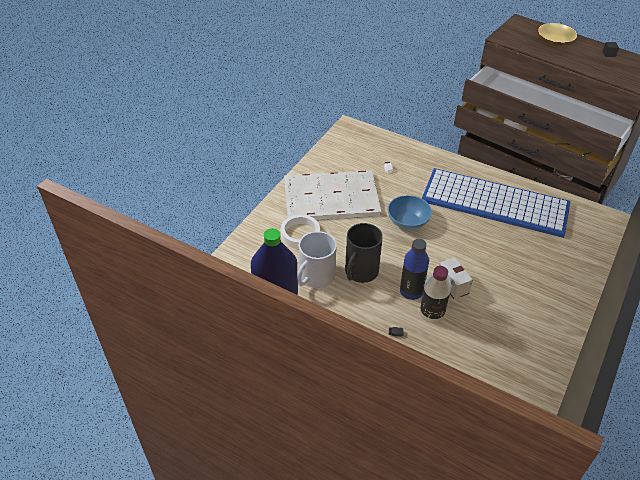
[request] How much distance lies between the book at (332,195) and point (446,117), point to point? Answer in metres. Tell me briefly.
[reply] 1.68 m or so.
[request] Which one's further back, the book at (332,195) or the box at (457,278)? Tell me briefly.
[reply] It would be the book.
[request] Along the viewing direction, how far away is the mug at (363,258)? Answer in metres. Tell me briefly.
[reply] The camera is 1.46 m from the mug at (363,258).
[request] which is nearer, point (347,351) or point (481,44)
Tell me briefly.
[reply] Point (347,351) sits closer.
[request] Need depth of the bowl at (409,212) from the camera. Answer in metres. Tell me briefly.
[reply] I'd say 1.67 m.
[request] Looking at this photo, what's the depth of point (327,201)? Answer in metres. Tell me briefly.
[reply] That's 1.68 m.
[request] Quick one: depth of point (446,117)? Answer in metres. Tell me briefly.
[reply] Somewhere near 3.20 m.
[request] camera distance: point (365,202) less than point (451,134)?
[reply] Yes.
